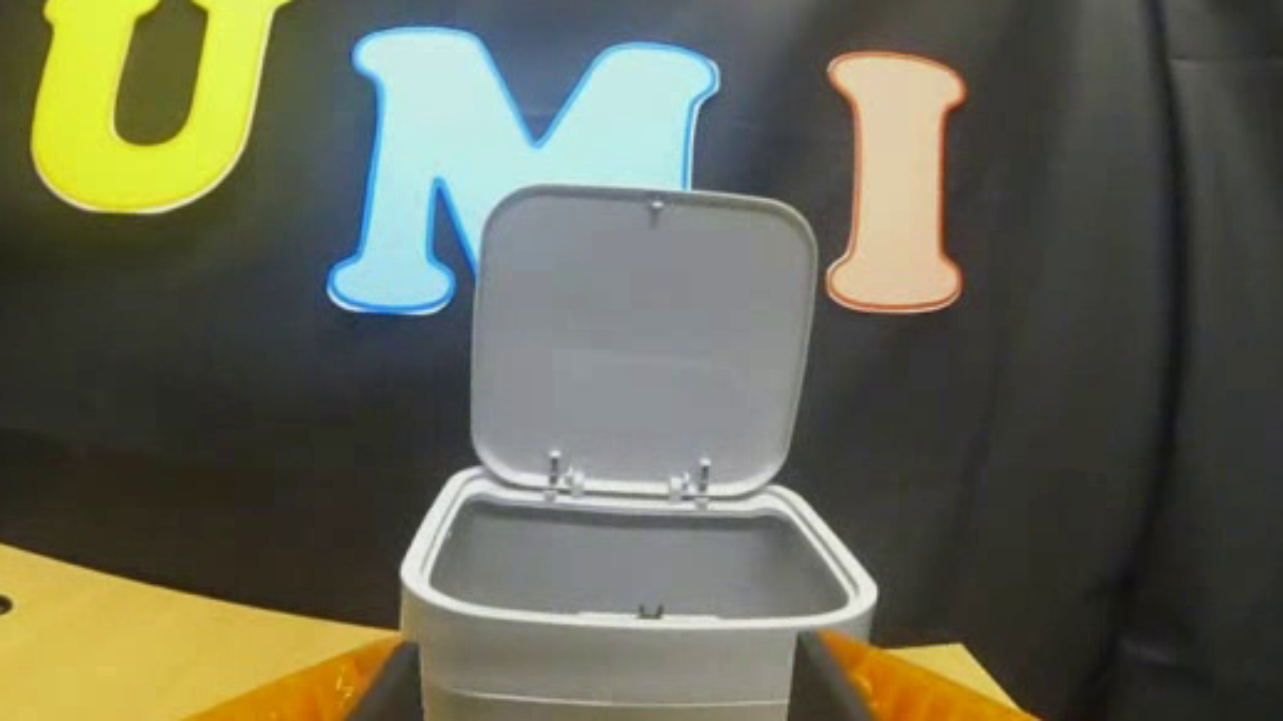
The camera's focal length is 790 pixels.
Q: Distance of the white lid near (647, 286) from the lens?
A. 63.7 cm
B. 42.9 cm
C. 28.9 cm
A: B. 42.9 cm
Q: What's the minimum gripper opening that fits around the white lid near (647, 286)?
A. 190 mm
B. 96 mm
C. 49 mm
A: A. 190 mm
